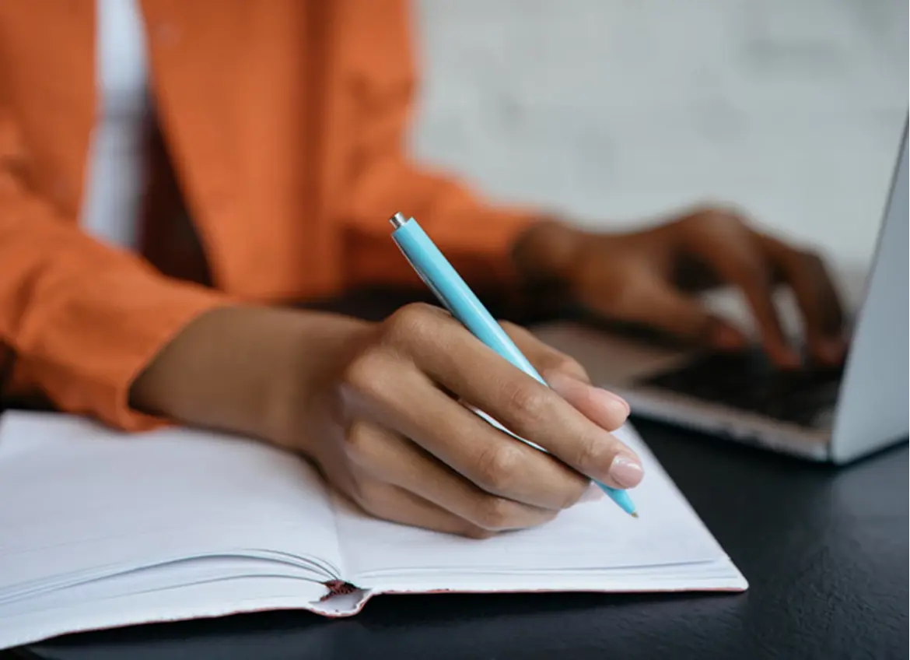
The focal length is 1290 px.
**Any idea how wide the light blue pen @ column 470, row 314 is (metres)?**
0.009 metres

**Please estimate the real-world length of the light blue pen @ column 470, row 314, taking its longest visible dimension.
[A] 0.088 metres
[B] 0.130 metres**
[B]

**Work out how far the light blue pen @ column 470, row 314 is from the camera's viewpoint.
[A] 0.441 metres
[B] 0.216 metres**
[A]

